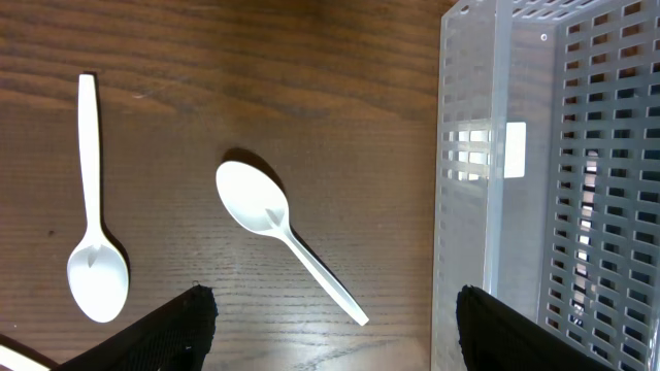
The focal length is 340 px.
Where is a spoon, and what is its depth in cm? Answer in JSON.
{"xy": [253, 197], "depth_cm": 23.7}
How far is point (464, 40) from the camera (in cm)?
22.0
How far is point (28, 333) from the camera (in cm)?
23.2
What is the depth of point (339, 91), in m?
0.247
